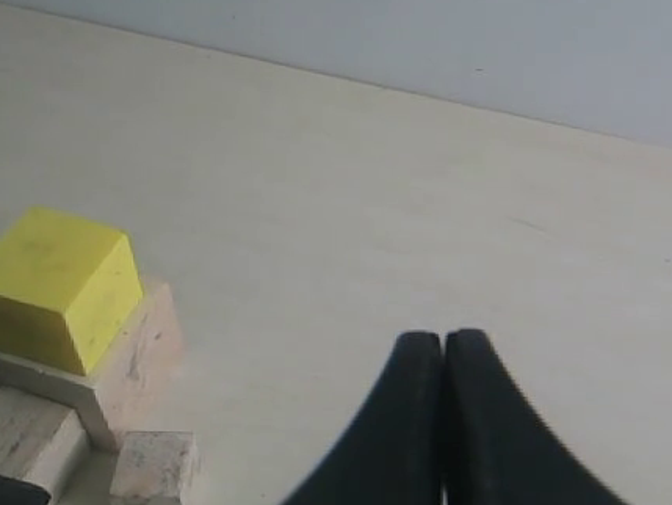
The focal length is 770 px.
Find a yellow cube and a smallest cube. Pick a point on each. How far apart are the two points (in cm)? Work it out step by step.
Yellow cube: pixel (54, 290), depth ≈ 40.4 cm
Smallest cube: pixel (158, 461), depth ≈ 44.4 cm
Offset in the image plane ≈ 11.1 cm
Depth offset = 44.4 - 40.4 = 4.0 cm
Distance = sqrt(offset in the image plane^2 + depth offset^2) = sqrt(11.1^2 + 4.0^2) = 11.8 cm
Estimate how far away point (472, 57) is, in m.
0.728
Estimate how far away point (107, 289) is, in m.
0.435
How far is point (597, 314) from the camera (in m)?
0.590
